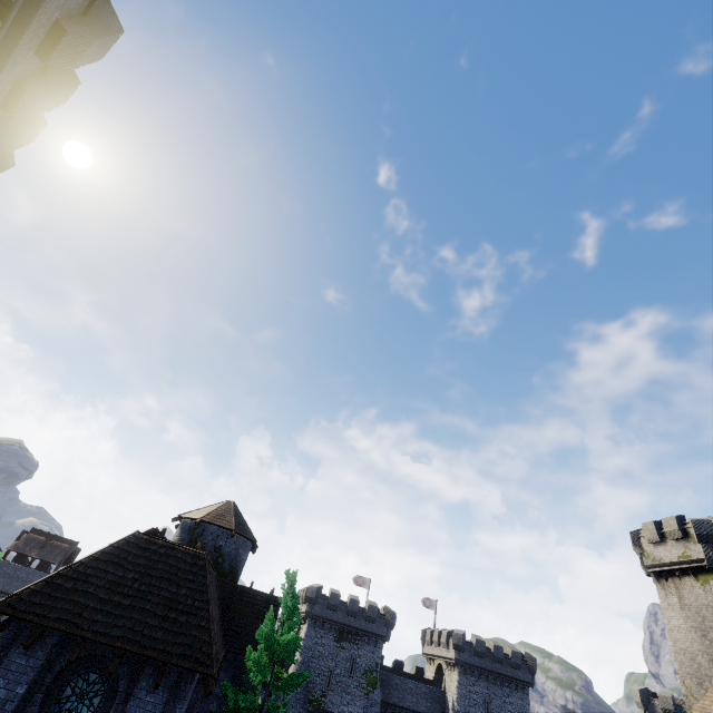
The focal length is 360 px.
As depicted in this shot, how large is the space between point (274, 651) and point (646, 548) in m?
37.9

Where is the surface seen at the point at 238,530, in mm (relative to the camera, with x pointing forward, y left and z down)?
(25094, 8273, 12272)

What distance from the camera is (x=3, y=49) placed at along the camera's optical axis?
803 centimetres

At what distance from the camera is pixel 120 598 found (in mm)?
12242

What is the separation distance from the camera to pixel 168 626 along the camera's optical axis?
12.0 m

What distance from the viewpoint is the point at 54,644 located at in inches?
434

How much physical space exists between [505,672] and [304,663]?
2567 cm

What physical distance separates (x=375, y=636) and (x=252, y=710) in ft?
124

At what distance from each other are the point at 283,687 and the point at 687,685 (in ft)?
115

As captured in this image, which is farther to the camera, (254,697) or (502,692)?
(502,692)

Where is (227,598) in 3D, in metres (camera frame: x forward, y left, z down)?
(22.83, 8.24, 15.52)

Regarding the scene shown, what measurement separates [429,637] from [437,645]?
2469 millimetres

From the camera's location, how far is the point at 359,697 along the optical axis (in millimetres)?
40625

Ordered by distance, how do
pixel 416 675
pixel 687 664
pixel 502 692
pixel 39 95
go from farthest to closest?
pixel 416 675 → pixel 502 692 → pixel 687 664 → pixel 39 95

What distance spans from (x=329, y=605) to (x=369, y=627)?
5.72 meters

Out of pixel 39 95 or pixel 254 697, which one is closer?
pixel 39 95

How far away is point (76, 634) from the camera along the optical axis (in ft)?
36.0

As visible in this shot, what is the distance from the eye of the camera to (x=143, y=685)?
1093cm

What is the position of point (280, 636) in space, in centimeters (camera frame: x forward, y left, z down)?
(1483, 317, 1165)

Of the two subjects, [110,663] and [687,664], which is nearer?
[110,663]

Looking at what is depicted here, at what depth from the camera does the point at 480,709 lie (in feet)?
141

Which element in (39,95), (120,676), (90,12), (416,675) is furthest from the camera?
(416,675)

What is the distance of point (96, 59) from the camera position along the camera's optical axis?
1002 centimetres
